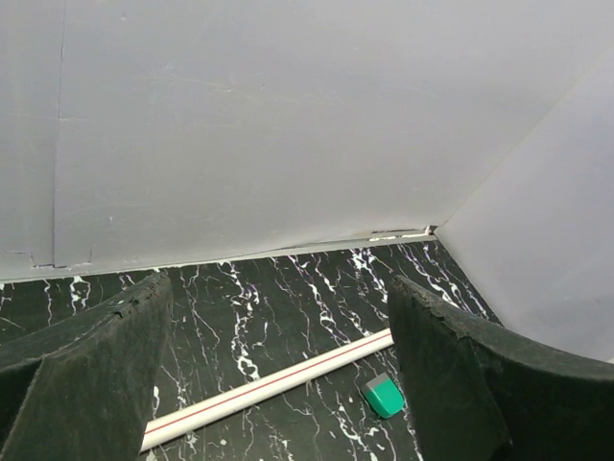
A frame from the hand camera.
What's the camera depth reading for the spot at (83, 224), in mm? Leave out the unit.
487
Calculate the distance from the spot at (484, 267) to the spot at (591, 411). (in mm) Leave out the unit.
900
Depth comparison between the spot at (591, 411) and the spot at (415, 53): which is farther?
spot at (415, 53)
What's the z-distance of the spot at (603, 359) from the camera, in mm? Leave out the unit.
710
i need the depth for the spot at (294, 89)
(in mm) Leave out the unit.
489
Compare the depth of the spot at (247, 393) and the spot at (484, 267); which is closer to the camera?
spot at (247, 393)
